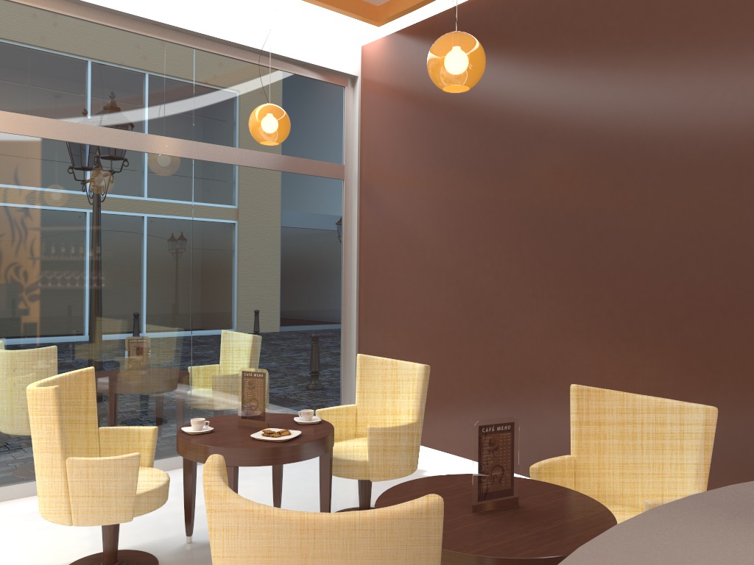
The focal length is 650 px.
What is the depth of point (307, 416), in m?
3.835
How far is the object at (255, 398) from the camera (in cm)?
372.9
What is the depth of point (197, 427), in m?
3.562
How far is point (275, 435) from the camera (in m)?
3.484
